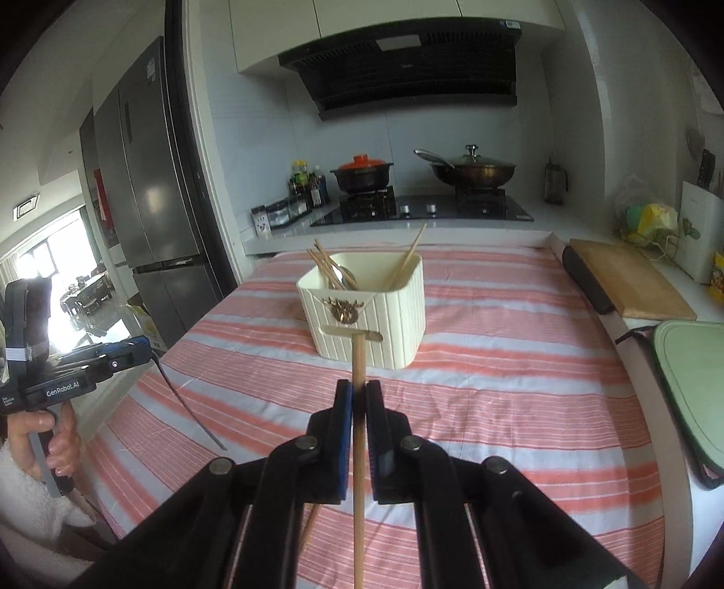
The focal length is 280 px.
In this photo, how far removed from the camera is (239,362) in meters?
0.445

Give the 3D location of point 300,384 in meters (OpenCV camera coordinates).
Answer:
(-0.089, 0.129, 0.381)

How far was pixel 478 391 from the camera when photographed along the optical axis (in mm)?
318

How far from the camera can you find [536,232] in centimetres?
64.8

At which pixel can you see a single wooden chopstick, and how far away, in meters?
(358,363), 0.128 meters

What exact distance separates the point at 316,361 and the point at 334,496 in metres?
0.372

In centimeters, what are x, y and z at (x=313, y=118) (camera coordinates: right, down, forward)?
(-23.6, -88.7, 118.4)

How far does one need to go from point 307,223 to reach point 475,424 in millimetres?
933

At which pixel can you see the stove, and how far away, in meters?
(421, 211), 0.913 meters

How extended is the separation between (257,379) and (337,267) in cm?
22.1

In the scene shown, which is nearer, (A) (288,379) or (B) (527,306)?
(A) (288,379)

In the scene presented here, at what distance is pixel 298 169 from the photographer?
1.237 metres

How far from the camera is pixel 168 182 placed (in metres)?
0.845

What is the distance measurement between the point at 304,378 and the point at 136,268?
59.37 inches

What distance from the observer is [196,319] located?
120.7 cm

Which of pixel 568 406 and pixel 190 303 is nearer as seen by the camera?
pixel 568 406

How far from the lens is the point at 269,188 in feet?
3.593

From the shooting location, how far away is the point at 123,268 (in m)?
1.821

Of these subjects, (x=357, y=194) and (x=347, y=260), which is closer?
(x=347, y=260)
